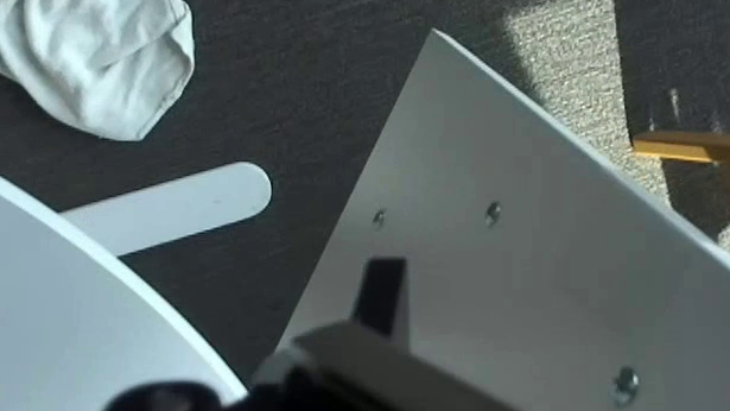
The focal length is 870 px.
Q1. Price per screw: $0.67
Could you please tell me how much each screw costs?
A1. Each screw costs $0.67.

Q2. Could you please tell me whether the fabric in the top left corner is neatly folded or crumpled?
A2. Crumpled

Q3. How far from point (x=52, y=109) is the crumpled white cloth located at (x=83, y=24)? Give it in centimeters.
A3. 12 cm

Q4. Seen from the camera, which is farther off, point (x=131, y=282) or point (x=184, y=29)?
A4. point (x=184, y=29)

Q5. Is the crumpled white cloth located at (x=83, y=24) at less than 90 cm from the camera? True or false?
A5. false

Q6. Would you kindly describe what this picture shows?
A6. A close view from a gripper shows a large pale panel with metal fittings, a white table-like surface with a curved edge, and a white cloth on a dark floor partly lit by sunlight.

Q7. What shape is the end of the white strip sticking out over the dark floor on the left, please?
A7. Rounded

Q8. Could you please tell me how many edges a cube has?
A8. 12 edges

